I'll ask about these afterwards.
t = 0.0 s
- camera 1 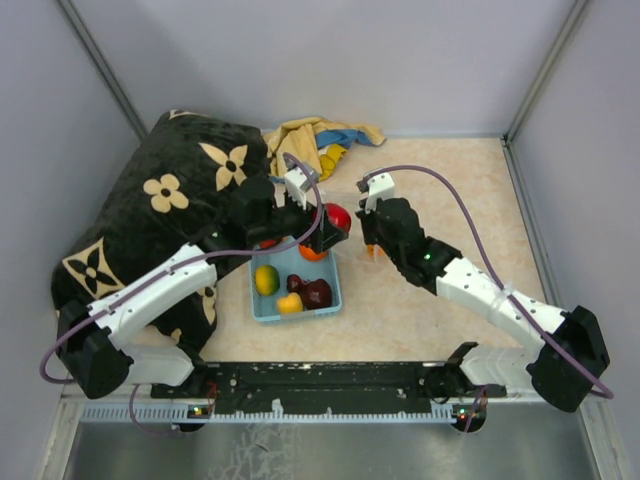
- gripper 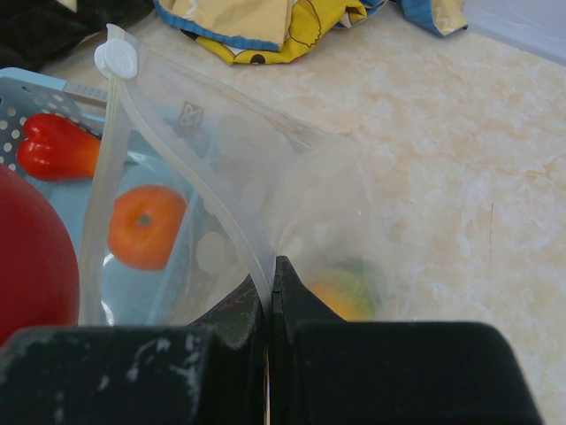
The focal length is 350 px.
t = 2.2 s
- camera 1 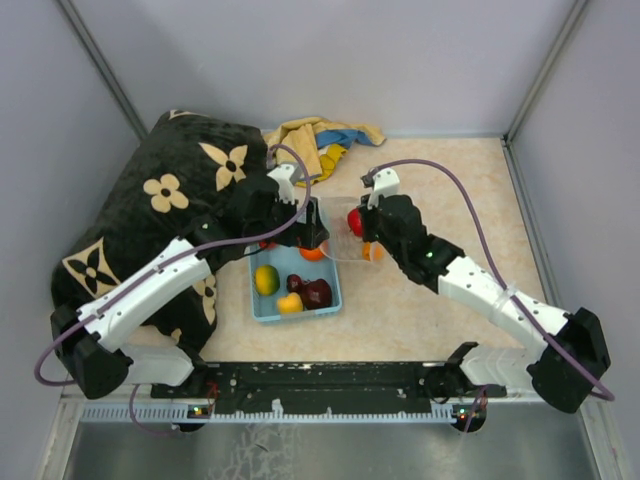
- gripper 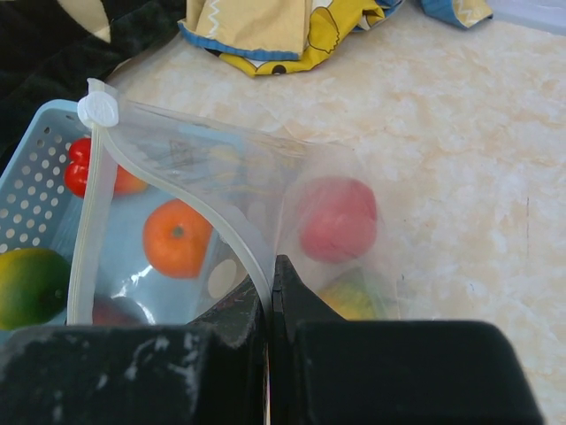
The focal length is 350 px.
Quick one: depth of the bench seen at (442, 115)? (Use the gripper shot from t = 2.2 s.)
0.400 meters
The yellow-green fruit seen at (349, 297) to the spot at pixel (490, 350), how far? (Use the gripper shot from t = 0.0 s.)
0.307 meters
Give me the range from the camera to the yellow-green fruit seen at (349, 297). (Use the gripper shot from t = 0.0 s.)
0.330 meters
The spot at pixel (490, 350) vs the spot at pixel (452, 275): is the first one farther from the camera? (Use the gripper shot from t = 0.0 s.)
No
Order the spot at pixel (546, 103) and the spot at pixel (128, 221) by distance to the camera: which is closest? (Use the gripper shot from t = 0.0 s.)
The spot at pixel (128, 221)
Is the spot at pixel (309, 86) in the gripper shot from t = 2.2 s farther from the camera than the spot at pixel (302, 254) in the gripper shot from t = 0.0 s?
Yes
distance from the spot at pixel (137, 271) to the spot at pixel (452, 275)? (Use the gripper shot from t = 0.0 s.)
0.313 meters
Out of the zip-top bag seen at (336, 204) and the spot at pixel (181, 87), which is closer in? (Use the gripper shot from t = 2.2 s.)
The zip-top bag seen at (336, 204)
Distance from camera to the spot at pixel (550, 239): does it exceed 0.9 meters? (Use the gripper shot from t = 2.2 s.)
No
